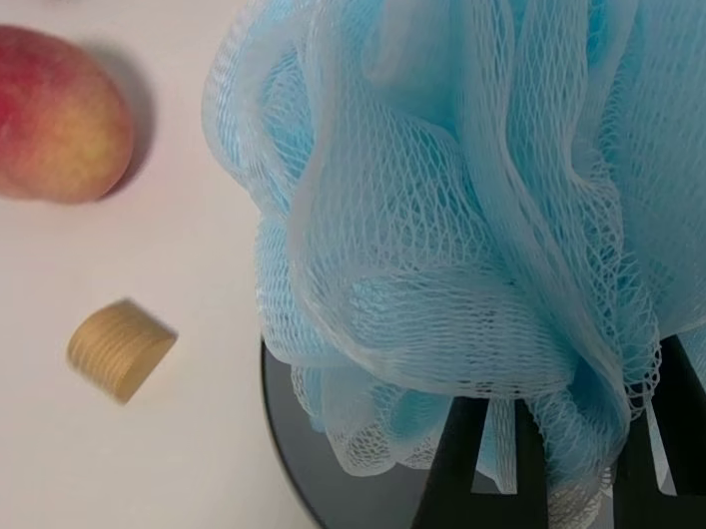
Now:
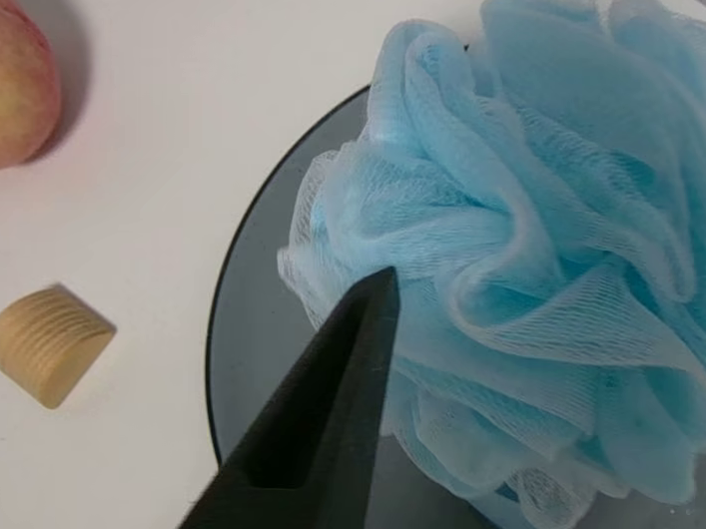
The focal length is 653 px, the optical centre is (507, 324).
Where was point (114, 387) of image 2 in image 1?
[175, 386]
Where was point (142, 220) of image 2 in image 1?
[197, 244]
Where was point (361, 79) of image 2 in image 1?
hidden
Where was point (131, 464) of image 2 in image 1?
[191, 450]
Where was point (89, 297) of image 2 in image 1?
[153, 309]
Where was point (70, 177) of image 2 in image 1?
[135, 210]
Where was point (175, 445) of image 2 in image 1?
[228, 433]
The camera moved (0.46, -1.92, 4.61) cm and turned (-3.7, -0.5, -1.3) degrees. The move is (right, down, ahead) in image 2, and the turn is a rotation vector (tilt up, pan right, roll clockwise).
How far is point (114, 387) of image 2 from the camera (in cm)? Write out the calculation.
In image 1: (175, 386)
Lens distortion: small
Without the rotation = (175, 386) rotated by (3.7, 0.5, 1.3) degrees = (183, 336)
Parallax in x = 183 - 114 = 69 px
Pixels from centre = 183 - 507 = -324 px
Depth = (focal length * move right - pixels from centre * move ahead) / parallax = (653 * 0.46 - (-324) * 4.61) / 69 = (300.38 - (-1493.64)) / 69 = 1794.02 / 69 = 26.0 cm
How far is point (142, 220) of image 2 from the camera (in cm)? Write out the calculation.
In image 1: (197, 244)
Lens distortion: small
Without the rotation = (197, 244) rotated by (3.7, 0.5, 1.3) degrees = (203, 194)
Parallax in x = 203 - 142 = 61 px
Pixels from centre = 203 - 507 = -304 px
Depth = (focal length * move right - pixels from centre * move ahead) / parallax = (653 * 0.46 - (-304) * 4.61) / 61 = (300.38 - (-1401.44)) / 61 = 1701.82 / 61 = 27.9 cm
